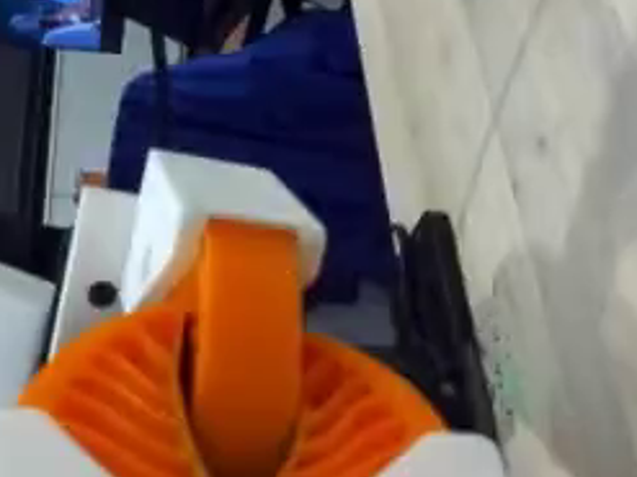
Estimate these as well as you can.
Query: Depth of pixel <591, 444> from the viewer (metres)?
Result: roughly 0.35 meters
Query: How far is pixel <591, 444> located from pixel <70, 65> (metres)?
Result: roughly 2.72 meters
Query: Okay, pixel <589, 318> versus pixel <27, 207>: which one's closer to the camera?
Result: pixel <589, 318>
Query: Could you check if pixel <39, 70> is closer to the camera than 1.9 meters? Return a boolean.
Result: false
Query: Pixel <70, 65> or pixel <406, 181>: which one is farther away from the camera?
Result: pixel <70, 65>
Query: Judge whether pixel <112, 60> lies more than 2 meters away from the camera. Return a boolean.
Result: true
